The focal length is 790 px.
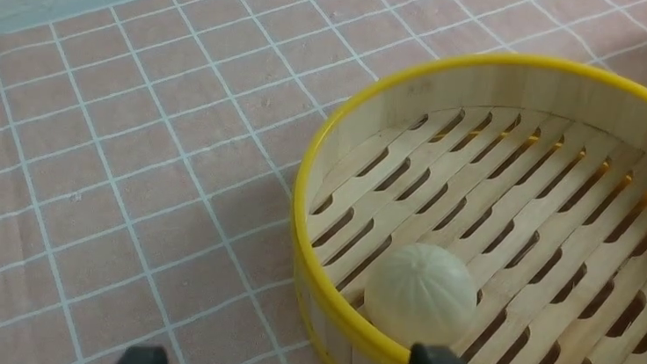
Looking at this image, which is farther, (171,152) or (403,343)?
(171,152)

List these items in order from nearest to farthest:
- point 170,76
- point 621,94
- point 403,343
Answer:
point 403,343 < point 621,94 < point 170,76

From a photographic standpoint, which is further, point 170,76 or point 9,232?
point 170,76

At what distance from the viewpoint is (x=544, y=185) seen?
462 millimetres

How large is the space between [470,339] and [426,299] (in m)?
0.04

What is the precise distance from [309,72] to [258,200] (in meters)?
0.12

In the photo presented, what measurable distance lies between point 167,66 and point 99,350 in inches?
9.30

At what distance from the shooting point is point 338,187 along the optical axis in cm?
45.6

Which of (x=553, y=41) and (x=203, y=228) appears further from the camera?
(x=553, y=41)

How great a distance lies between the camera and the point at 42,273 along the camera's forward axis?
44.7 cm

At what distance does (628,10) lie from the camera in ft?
2.02

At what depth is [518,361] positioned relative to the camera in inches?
15.17

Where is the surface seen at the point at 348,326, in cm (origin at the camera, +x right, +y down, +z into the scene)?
(1.1, 6.5, 35.9)

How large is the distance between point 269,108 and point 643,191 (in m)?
0.24

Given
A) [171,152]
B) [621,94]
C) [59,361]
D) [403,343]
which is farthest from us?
[171,152]

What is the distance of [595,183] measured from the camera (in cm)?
46.3

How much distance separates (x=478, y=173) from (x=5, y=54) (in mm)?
359

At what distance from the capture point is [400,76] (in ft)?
1.54

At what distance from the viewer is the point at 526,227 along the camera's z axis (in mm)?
441

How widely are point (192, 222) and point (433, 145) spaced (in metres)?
0.15

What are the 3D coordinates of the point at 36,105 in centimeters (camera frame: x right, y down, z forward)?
(-20.1, -5.4, 54.3)

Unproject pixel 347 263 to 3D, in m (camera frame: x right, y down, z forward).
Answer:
(0.013, 0.043, 0.423)

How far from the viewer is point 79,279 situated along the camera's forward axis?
44.4 centimetres
